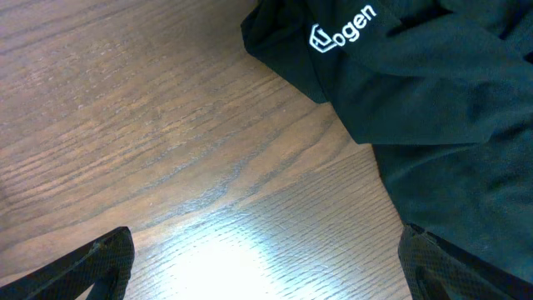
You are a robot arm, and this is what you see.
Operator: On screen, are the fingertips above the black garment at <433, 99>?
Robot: no
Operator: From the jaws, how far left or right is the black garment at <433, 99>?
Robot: 13.0 centimeters right
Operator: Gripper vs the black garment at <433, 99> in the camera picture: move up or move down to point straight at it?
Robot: up
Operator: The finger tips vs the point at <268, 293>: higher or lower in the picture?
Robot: higher
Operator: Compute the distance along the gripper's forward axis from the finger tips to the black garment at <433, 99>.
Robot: 13.4 centimeters
